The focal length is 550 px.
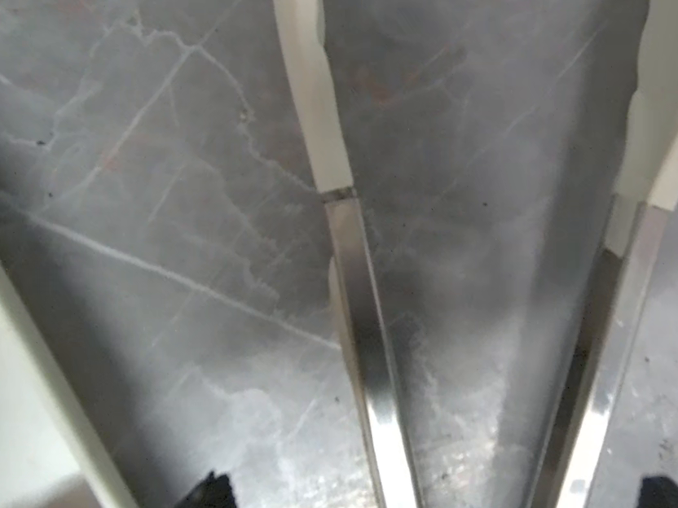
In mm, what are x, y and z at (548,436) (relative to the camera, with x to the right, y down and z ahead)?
(54, 43, 136)

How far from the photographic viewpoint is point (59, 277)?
13.4cm

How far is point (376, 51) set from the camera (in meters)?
0.124

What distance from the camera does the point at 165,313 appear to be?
135 millimetres

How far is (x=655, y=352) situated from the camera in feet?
0.439

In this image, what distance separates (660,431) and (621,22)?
0.327 feet

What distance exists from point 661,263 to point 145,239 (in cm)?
12.4

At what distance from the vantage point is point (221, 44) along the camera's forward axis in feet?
0.409

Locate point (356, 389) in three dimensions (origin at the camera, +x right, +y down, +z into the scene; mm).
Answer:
(6, 29, 133)

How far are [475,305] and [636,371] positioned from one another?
4.6 centimetres

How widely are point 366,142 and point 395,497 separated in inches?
3.04

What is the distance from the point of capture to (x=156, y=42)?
0.125 meters

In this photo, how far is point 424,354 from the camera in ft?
0.445

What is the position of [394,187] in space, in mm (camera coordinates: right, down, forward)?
(14, -15, 129)

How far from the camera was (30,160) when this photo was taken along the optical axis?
130mm

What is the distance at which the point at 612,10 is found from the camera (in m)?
0.120

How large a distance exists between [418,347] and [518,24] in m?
0.077

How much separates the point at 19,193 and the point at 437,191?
92 mm
